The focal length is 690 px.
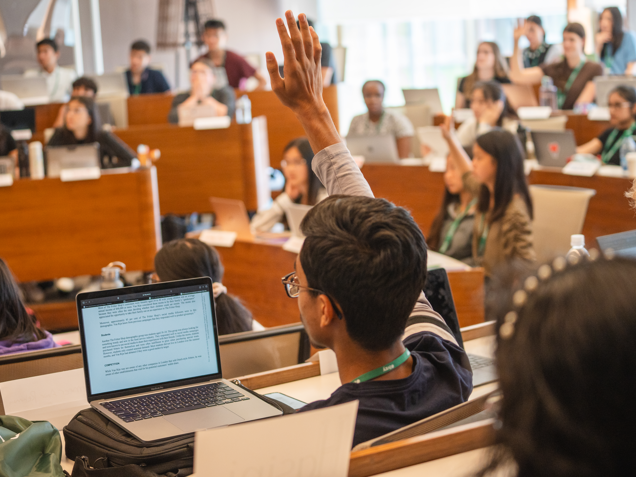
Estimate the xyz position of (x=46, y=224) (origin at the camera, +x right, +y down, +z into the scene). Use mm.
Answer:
(-1613, -80, 4060)

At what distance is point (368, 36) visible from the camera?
10.3 m

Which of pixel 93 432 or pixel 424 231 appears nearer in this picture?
pixel 93 432

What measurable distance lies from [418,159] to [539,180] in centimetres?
101

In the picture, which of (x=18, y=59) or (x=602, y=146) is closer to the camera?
(x=602, y=146)

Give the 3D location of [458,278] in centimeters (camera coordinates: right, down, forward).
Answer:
(58, 16, 284)

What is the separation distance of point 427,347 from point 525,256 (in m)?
1.94

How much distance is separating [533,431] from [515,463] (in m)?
0.04

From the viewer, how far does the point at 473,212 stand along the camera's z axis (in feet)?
11.2

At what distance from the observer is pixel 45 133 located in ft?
16.3

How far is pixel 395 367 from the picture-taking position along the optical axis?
1081 millimetres

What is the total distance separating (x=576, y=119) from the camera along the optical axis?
517 cm

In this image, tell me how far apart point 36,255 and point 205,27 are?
362cm

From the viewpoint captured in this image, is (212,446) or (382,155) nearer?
(212,446)

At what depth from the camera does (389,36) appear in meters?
10.2

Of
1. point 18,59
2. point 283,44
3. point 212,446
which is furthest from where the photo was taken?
point 18,59

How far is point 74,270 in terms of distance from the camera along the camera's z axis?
4.12m

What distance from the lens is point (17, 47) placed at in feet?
28.3

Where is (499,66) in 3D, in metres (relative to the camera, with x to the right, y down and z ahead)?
(1.57, -1.49, 5.95)

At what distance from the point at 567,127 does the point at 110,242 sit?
11.4ft

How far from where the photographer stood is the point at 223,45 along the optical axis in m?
6.92

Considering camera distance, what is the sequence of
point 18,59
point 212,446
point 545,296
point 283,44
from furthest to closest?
point 18,59
point 283,44
point 212,446
point 545,296

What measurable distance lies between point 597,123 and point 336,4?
238 inches
